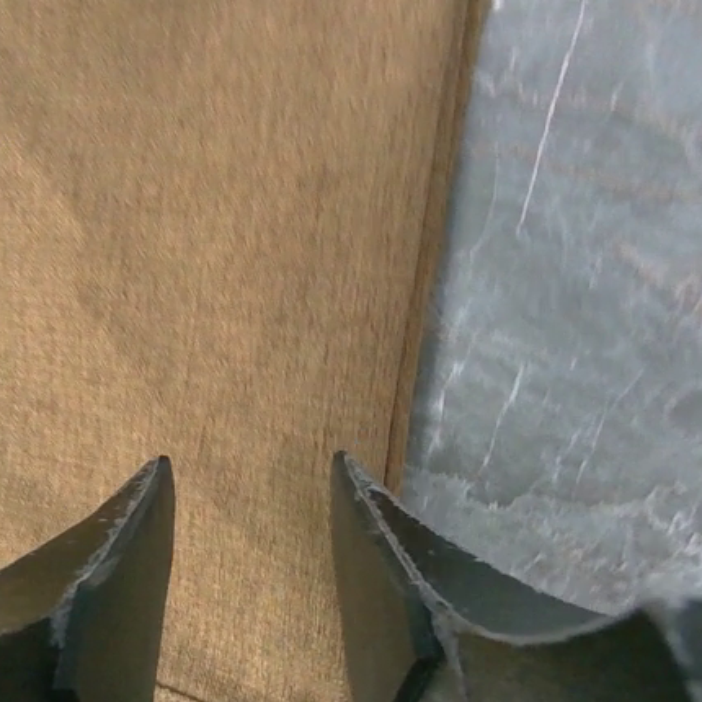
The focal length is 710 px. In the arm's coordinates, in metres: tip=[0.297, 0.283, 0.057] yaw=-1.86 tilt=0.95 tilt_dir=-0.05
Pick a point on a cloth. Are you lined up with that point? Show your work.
Cloth: at (106, 229)
Going straight down, the gripper lands at: (309, 459)
Gap right in the picture ≈ -0.062 m
Gap up in the picture ≈ 0.069 m
Picture right, in the arm's axes = (cos(yaw), sin(yaw)) = (cos(-1.86), sin(-1.86)) = (-0.285, -0.958)
Picture up, in the arm's axes = (-sin(yaw), cos(yaw)) = (0.958, -0.285)
Move = gap right × picture right + gap up × picture up = -0.062 × (-0.285, -0.958) + 0.069 × (0.958, -0.285) = (0.084, 0.040) m
New position = tip + move = (0.297, 0.283) + (0.084, 0.040) = (0.381, 0.323) m
Length of the move = √(0.084² + 0.040²) = 0.093 m
Lined up (within 0.02 m)? 0.093 ≥ 0.02, so no
